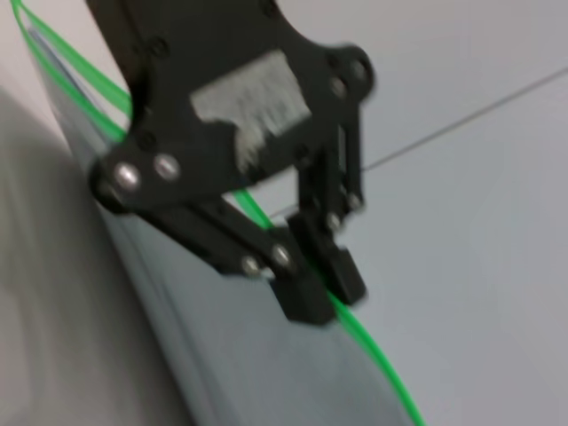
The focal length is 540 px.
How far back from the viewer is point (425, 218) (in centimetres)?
50.0

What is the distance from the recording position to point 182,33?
0.434ft

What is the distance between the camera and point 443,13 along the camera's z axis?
1.970 feet

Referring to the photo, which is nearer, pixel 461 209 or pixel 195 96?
pixel 195 96

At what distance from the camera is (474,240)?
1.558 ft

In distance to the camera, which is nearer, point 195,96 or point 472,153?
point 195,96

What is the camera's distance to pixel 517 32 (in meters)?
0.560

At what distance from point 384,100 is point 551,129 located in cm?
16.4

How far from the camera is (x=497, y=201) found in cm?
48.5

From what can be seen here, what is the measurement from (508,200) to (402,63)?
0.198 metres

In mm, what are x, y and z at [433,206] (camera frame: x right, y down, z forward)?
(134, -7, 503)

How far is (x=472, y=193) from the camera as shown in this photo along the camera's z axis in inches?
19.55

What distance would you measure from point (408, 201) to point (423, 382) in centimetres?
16.8

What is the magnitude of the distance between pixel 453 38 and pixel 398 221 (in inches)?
8.72

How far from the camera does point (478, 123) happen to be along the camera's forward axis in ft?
1.731

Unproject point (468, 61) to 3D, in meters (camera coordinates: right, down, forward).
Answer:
(0.185, -0.159, 0.563)

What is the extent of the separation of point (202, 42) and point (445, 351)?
1.222ft

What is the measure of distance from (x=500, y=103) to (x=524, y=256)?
163mm

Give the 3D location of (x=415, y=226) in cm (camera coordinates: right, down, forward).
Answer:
(11.7, 1.2, 49.9)

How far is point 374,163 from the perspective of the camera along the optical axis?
21.36 inches
